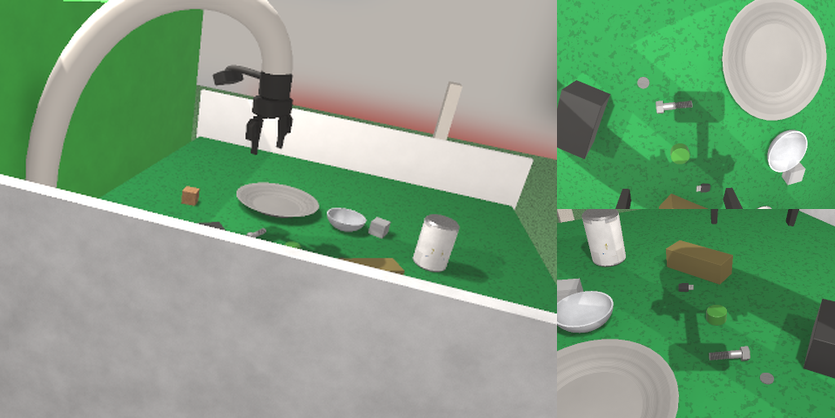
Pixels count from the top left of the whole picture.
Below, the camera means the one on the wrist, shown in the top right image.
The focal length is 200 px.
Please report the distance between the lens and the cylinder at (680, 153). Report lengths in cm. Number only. 34.5
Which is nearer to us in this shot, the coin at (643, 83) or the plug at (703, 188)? coin
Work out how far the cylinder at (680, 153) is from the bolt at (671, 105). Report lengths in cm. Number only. 8.8
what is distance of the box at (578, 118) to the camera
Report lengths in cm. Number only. 25.2
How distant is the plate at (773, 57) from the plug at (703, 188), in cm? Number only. 28.9
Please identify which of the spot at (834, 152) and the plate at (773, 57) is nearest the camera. plate at (773, 57)
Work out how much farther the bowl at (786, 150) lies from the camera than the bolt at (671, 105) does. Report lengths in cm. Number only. 8.9
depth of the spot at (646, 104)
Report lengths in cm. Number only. 32.5
